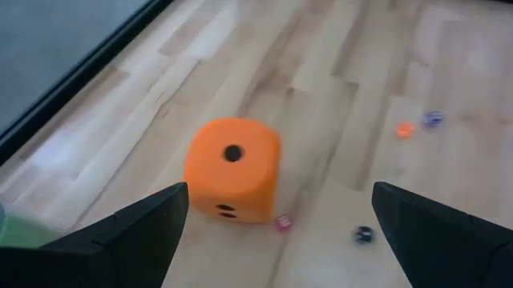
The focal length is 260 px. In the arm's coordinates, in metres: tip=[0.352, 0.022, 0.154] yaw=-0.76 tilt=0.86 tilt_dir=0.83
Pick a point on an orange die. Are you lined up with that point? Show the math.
Orange die: pixel (232, 159)
Where the gripper would land if it went straight down: (274, 249)
Offset right in the image ≈ -0.035 m
Offset up in the image ≈ 0.061 m
Image right, in the arm's axes = (cos(yaw), sin(yaw)) = (cos(-0.76), sin(-0.76)) = (0.725, -0.689)
Image up, in the arm's axes = (-sin(yaw), cos(yaw)) = (0.689, 0.725)
Move = offset right * image right + offset up * image up = -0.035 * (0.725, -0.689) + 0.061 * (0.689, 0.725) = (0.017, 0.068) m
Goal = tip + move = (0.352, 0.022) + (0.017, 0.068) = (0.369, 0.090) m
Length of the move = sqrt(0.017^2 + 0.068^2) = 0.070 m
Lined up (within 0.02 m)? 0.070 >= 0.02, so no
